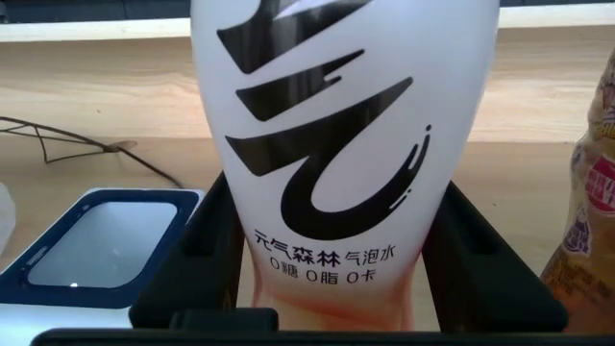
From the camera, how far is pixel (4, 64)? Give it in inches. approximately 18.1 inches
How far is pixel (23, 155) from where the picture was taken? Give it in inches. approximately 18.1 inches
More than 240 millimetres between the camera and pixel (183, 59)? yes
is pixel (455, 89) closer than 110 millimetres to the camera yes
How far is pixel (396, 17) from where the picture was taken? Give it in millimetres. approximately 54 millimetres
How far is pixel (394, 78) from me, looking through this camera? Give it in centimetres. approximately 5.8 centimetres
